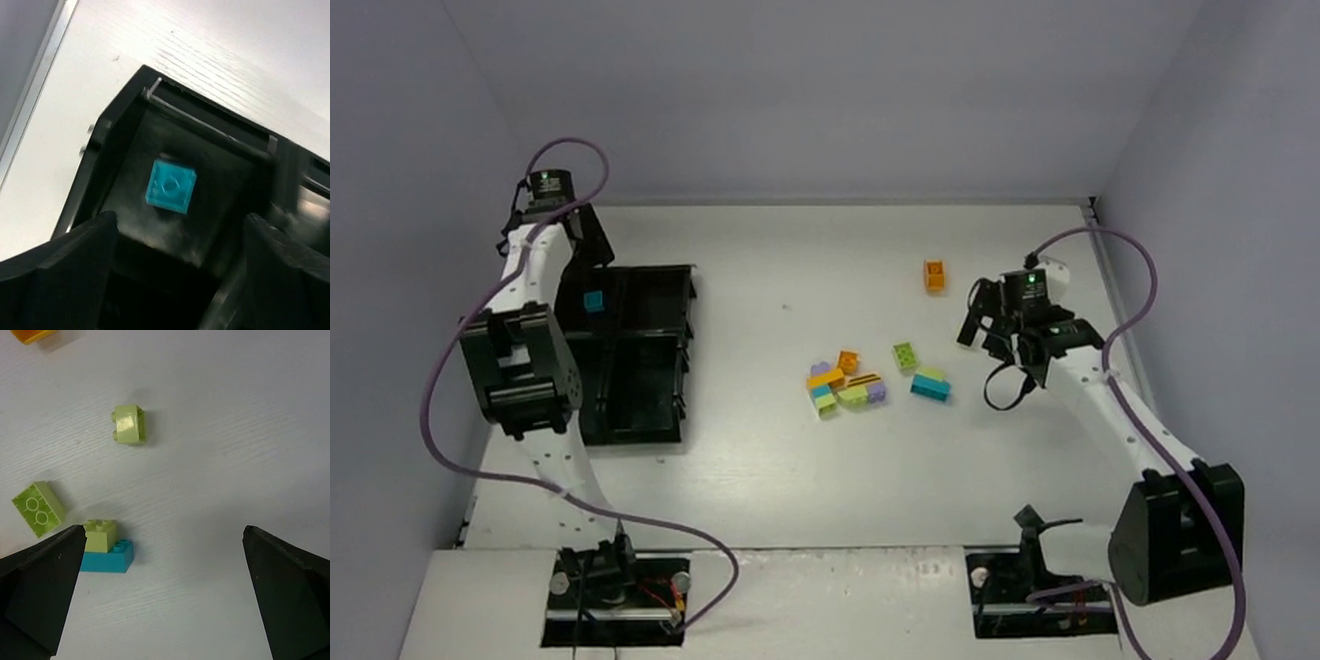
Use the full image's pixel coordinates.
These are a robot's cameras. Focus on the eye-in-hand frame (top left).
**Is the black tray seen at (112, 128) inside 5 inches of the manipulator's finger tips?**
Yes.

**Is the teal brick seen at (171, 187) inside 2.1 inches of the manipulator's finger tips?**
No.

